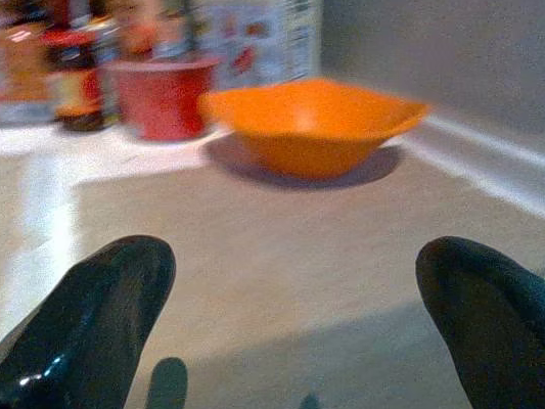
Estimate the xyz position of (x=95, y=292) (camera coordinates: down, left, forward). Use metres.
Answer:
(0.015, 0.029, 0.067)

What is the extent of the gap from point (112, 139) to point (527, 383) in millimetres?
465

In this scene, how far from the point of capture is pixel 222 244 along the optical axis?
276 mm

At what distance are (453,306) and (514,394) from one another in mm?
22

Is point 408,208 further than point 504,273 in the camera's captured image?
Yes

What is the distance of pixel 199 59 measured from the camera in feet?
1.492

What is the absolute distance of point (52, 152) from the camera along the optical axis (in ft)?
1.378

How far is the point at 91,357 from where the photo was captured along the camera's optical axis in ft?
0.203

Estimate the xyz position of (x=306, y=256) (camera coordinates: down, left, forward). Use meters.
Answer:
(0.034, -0.022, 0.268)

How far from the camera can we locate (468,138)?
1.324 ft

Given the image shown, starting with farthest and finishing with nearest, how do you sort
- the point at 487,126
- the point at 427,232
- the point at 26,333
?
the point at 487,126 → the point at 427,232 → the point at 26,333

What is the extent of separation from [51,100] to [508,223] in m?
0.481

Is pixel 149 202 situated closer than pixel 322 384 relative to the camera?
No

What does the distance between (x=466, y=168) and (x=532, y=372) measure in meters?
0.367

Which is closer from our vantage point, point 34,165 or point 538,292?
point 538,292

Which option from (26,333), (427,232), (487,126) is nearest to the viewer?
(26,333)

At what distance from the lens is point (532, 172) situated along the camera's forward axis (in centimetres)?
34.7

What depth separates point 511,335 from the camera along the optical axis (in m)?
0.070

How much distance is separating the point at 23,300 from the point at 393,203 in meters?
0.266

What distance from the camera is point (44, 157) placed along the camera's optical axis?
0.407m

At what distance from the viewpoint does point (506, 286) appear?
73 millimetres

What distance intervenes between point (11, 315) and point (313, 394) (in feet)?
0.566

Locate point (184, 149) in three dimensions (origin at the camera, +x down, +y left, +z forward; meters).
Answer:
(-0.057, 0.093, 0.439)
